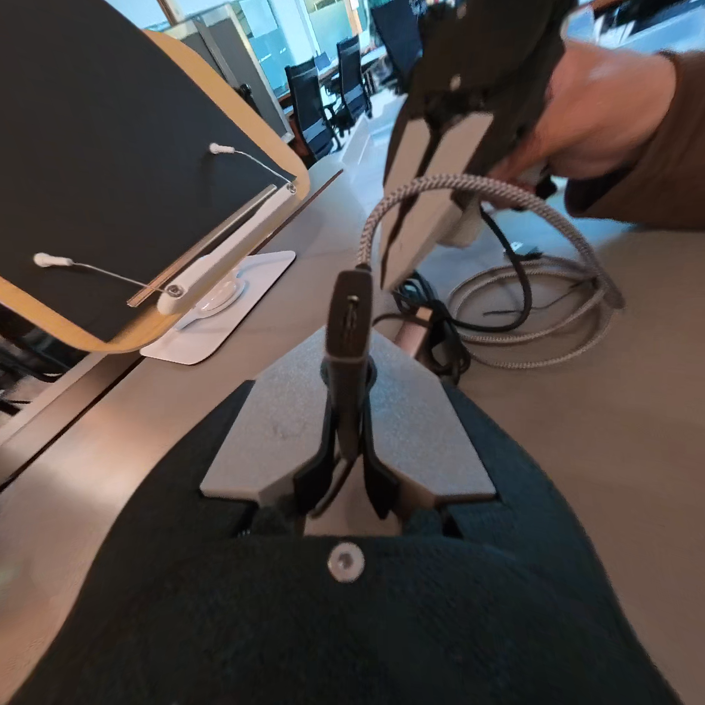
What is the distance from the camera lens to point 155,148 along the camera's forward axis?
29.8 cm

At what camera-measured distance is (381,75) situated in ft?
14.269

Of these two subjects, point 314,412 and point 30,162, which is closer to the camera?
point 314,412

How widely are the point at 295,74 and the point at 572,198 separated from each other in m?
2.793

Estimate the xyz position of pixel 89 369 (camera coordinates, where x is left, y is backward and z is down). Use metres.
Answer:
(0.401, -0.454, 0.027)

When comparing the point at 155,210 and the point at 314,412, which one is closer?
the point at 314,412

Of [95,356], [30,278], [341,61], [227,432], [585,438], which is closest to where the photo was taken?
[227,432]

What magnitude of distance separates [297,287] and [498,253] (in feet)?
0.758

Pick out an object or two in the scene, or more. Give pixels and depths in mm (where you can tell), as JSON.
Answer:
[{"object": "grey braided cable", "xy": [438, 185]}, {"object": "dark grey hub", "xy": [349, 315], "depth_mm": 67}]

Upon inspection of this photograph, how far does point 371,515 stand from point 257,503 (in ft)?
0.407

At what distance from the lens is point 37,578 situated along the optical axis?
0.729 ft

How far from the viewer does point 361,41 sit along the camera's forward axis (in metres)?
4.366

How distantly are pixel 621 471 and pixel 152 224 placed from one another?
380 mm

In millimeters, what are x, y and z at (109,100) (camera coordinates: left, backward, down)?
(234, -288, -242)

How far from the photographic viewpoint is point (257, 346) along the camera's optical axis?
0.323 m

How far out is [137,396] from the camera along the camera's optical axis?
34.7 cm

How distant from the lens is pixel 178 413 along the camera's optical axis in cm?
29.5

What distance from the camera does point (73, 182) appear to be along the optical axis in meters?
0.253
